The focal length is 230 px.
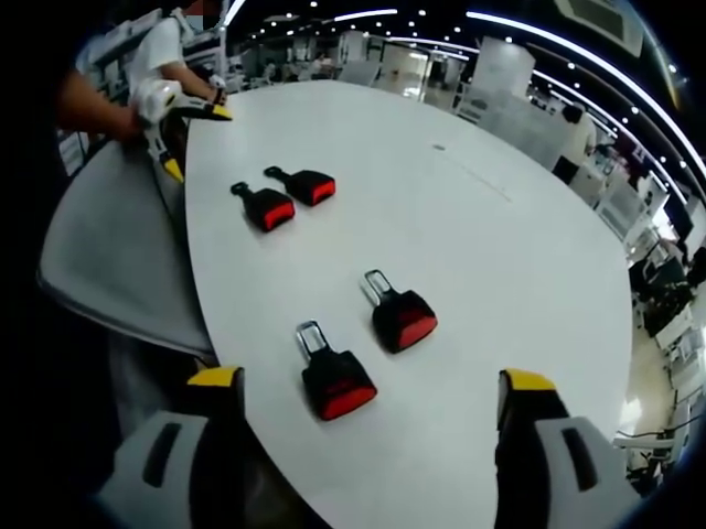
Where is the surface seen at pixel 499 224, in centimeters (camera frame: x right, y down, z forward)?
(24.8, -8.2, 36.1)

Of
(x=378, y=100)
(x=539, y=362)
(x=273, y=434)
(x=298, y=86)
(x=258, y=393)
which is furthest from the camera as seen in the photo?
(x=298, y=86)

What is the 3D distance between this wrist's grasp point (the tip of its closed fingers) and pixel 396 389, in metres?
0.082

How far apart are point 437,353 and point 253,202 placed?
28.9 centimetres

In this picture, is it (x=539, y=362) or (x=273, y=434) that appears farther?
(x=539, y=362)

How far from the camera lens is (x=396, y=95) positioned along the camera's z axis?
108.0 cm

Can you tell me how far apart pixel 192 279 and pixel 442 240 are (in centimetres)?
35.0

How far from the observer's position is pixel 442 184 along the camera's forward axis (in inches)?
16.32

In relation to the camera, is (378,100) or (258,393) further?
(378,100)

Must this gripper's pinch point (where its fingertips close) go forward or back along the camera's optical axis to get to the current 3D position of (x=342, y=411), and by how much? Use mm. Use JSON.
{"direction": "forward", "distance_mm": 34}

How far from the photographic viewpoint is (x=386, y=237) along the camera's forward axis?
11.90 inches

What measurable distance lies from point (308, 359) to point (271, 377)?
0.038 meters

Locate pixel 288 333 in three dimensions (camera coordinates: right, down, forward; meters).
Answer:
(-0.070, 0.061, 0.210)

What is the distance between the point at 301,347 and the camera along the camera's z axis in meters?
0.204

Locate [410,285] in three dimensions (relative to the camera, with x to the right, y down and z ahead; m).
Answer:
(0.056, 0.018, 0.259)

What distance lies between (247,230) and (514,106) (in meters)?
1.245

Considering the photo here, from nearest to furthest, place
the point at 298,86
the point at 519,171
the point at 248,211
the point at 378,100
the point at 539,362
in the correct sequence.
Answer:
the point at 539,362 → the point at 248,211 → the point at 519,171 → the point at 378,100 → the point at 298,86

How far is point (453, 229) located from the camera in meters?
0.331

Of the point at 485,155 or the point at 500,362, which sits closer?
the point at 500,362

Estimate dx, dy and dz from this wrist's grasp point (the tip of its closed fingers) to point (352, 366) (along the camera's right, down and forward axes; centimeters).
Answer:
(-1.1, 1.6, 4.9)

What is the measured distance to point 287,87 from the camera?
1107 mm

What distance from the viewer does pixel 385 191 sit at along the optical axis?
371 millimetres

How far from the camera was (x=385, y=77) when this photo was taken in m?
3.643

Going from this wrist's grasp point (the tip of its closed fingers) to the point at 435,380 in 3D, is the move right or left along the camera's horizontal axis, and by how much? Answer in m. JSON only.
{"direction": "right", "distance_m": 0.066}

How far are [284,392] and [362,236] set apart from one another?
20.7 centimetres

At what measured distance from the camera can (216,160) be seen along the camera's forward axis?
417 millimetres

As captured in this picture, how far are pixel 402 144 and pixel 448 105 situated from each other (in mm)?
4609
